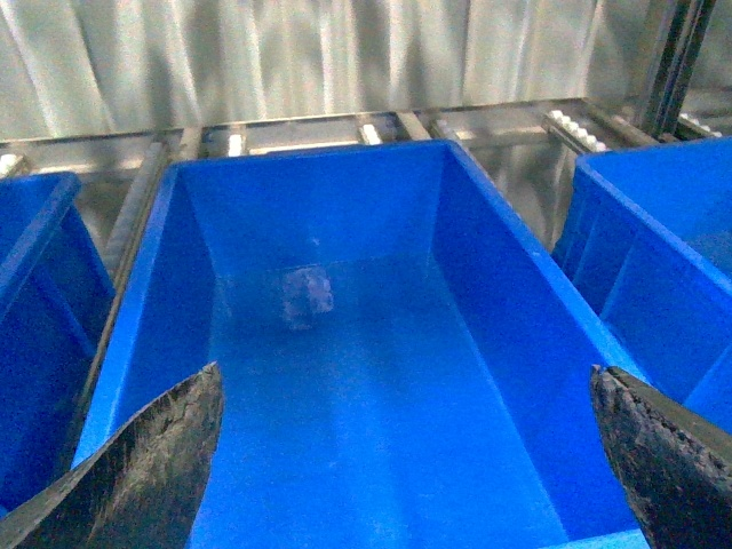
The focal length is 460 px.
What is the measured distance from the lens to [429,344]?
557 millimetres

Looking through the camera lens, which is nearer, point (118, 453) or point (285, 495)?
point (118, 453)

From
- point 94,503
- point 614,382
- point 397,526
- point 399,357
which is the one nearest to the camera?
point 94,503

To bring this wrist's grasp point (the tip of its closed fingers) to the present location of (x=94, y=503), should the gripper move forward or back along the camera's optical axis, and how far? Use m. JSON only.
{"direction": "back", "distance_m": 0.035}

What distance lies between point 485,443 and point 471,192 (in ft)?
0.926

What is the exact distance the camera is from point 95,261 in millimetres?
577

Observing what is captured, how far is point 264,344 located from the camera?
1.848 feet

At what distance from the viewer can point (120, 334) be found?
0.346 meters

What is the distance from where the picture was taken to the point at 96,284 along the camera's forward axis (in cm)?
58.0

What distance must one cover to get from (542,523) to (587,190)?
36.9 cm

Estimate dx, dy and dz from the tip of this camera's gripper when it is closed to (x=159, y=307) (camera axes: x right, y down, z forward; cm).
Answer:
(-19.6, 0.2, 31.1)

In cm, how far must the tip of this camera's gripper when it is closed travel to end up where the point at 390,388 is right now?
41.9

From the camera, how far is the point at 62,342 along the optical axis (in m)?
0.489

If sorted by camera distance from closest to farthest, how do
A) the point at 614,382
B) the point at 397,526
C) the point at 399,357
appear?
the point at 614,382, the point at 397,526, the point at 399,357

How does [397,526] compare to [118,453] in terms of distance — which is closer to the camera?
[118,453]

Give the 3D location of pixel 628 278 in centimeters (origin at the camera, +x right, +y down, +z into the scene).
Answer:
(28.2, -0.2, 48.7)

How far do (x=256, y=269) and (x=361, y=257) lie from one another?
158 millimetres

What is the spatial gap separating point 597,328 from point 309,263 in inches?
17.20

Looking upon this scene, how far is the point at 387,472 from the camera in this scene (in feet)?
1.407

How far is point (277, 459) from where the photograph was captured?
17.41 inches

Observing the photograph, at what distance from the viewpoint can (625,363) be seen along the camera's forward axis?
1.025ft

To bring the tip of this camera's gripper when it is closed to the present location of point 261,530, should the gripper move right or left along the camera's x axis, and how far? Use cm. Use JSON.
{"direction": "left", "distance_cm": 9.9}

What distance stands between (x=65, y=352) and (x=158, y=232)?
17.5cm

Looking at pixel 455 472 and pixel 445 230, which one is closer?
pixel 455 472

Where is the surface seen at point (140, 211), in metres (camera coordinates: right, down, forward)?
(-0.412, -0.126, 0.825)

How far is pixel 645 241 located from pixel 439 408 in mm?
270

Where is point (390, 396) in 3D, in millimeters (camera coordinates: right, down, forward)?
(26, 127, 497)
